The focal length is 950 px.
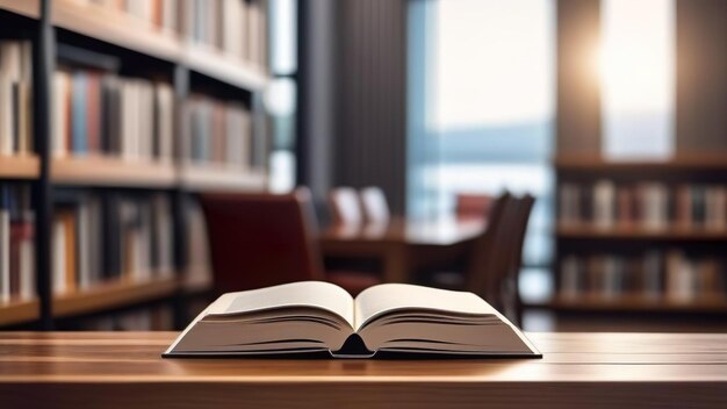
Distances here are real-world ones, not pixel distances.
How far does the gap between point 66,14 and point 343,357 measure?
1.83 m

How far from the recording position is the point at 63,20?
268cm

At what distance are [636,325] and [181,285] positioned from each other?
3.22 m

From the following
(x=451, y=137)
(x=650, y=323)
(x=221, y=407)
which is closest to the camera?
(x=221, y=407)

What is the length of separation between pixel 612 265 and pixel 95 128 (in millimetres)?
3944

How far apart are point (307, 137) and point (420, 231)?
3429 mm

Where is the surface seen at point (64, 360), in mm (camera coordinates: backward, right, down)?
(-1236, -390, 204)

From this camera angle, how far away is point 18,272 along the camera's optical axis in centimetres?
255

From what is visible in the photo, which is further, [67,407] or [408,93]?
[408,93]

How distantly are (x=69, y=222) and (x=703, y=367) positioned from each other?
2.13 meters

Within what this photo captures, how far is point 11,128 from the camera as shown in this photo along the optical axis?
2.51 metres

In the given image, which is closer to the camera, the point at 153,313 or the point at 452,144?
the point at 153,313

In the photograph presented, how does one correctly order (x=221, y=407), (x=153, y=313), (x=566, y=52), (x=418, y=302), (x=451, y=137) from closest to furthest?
(x=221, y=407) → (x=418, y=302) → (x=153, y=313) → (x=566, y=52) → (x=451, y=137)

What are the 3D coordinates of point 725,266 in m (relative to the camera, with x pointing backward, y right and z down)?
(-5.86, 2.24, 0.38)

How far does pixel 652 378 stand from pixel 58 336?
883 millimetres

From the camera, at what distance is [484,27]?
8.84 meters

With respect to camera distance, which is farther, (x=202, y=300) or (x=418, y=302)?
(x=202, y=300)

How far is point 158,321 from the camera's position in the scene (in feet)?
11.7

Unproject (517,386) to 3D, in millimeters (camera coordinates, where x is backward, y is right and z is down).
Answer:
(-1092, 177, 209)

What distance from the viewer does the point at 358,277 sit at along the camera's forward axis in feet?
13.2

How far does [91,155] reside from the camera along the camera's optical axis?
9.77ft

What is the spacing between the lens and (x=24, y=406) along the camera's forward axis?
1102mm

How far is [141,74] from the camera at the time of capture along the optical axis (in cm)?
356
